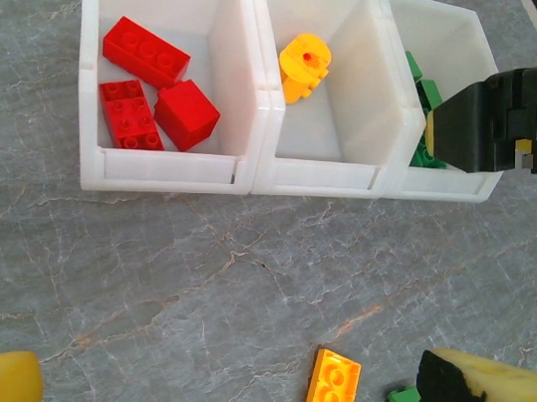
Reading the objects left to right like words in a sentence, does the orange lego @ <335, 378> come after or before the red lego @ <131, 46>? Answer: after
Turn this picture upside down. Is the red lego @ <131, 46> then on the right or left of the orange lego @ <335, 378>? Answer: right
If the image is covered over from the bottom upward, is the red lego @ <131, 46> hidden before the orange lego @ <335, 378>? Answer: no
